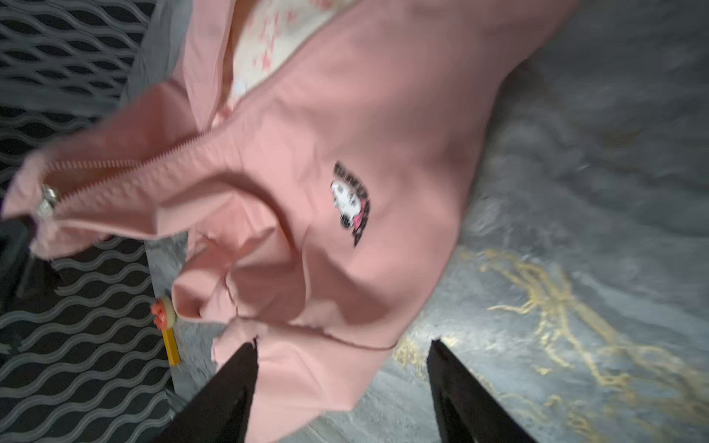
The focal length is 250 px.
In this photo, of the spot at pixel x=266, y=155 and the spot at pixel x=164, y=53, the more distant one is the spot at pixel x=164, y=53.
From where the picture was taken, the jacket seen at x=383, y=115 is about 14.9 centimetres away.
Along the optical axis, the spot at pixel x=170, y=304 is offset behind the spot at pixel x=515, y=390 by 38.7 centimetres.
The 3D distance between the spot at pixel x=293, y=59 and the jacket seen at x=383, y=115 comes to 7.6 centimetres.
